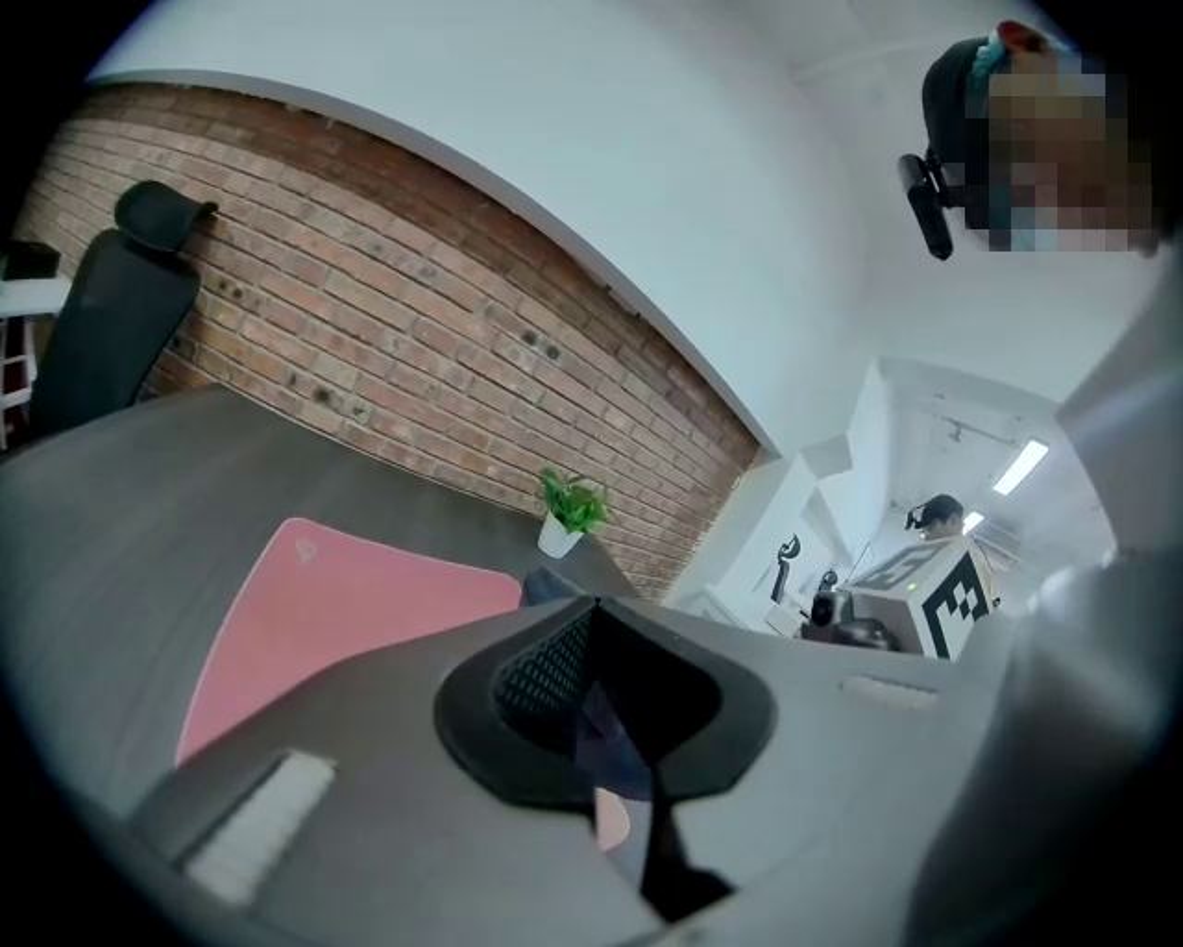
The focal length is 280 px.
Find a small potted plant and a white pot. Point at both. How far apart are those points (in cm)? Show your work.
Small potted plant: pixel (577, 507), depth ≈ 68.3 cm
White pot: pixel (557, 541), depth ≈ 66.1 cm
Offset in the image plane ≈ 9.3 cm
Depth offset = 68.3 - 66.1 = 2.2 cm
Total distance = √(offset in the image plane² + depth offset²) = √(9.3² + 2.2²) = 9.6 cm
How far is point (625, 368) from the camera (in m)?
0.806
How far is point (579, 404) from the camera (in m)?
0.783
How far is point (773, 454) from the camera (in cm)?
119.2
